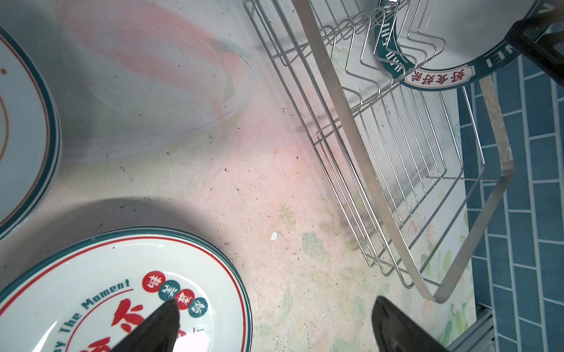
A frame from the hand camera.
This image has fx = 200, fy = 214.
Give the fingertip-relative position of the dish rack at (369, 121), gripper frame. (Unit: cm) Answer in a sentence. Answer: Reaching the dish rack at (369, 121) means the fingers travel 17 cm to the right, 4 cm up and 30 cm forward.
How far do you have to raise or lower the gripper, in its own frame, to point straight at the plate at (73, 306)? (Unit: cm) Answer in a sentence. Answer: The gripper's vertical error to the plate at (73, 306), expressed in its own frame, is 6 cm down.
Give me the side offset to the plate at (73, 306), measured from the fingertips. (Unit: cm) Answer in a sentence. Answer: Seen from the wrist camera, the plate at (73, 306) is offset from the fingertips by 16 cm to the left.
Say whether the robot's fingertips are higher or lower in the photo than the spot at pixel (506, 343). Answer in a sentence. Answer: In the photo, the robot's fingertips appear higher than the spot at pixel (506, 343).
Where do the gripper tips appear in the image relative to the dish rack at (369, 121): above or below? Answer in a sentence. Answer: In the image, the gripper tips are below the dish rack at (369, 121).
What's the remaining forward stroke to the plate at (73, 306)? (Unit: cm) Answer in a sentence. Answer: In the gripper's forward direction, the gap from the tips to the plate at (73, 306) measures 4 cm.
